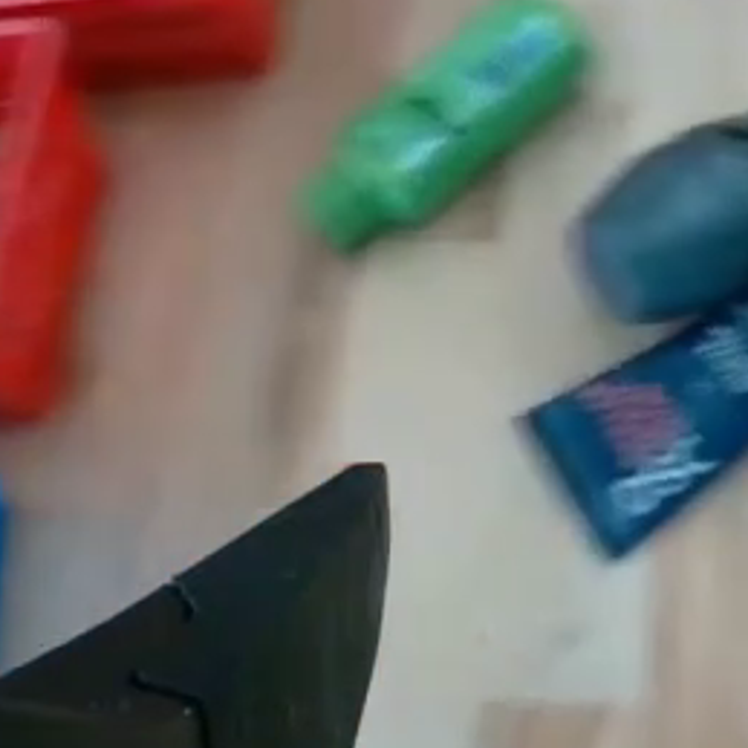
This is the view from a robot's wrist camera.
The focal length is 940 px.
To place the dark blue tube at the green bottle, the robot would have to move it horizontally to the left in the image.
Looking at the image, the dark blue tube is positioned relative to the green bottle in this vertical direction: down.
